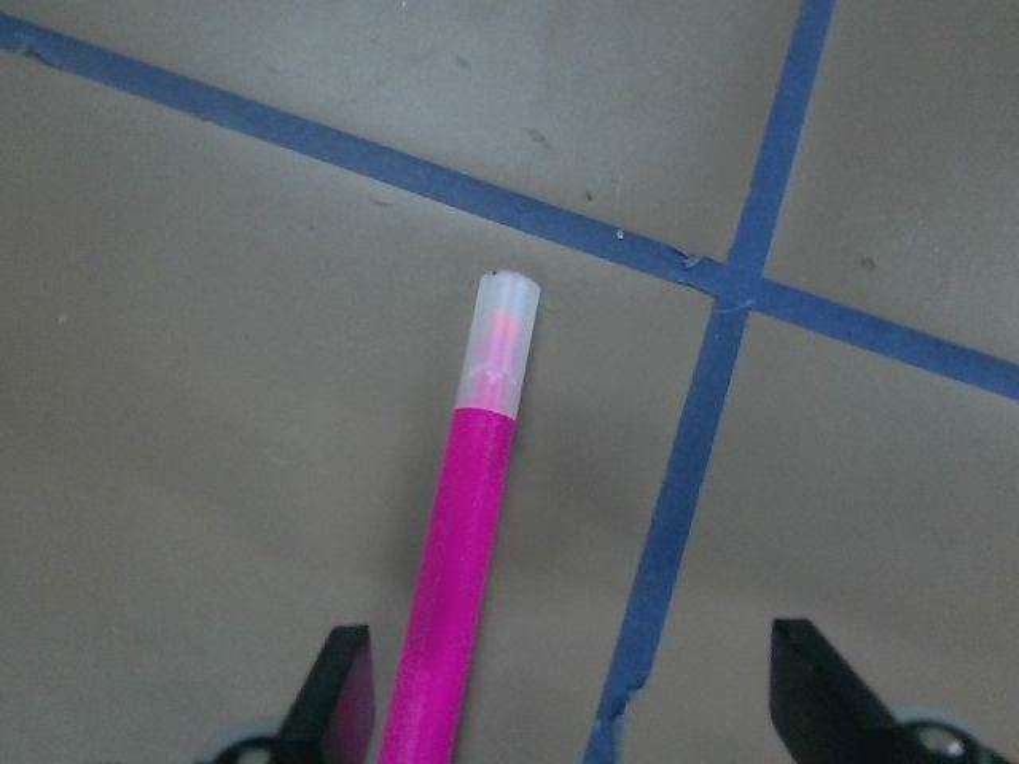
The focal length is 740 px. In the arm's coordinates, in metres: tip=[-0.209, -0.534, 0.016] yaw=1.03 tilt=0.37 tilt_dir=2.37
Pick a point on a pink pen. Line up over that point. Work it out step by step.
Pink pen: pixel (425, 704)
Spot straight below the gripper: (555, 641)
Error right in the picture ≈ -0.031 m
Error up in the picture ≈ -0.012 m
Picture right, in the arm's axes = (cos(yaw), sin(yaw)) = (cos(1.03), sin(1.03)) = (0.515, 0.857)
Picture up, in the arm's axes = (-sin(yaw), cos(yaw)) = (-0.857, 0.515)
Move = error right × picture right + error up × picture up = -0.031 × (0.515, 0.857) + (-0.012) × (-0.857, 0.515) = (-0.006, -0.033) m
New position = tip + move = (-0.209, -0.534) + (-0.006, -0.033) = (-0.215, -0.567) m
Length of the move = √((-0.006)² + (-0.033)²) = 0.034 m
Lined up to begin with (within 0.02 m)? 0.034 ≥ 0.02, so no
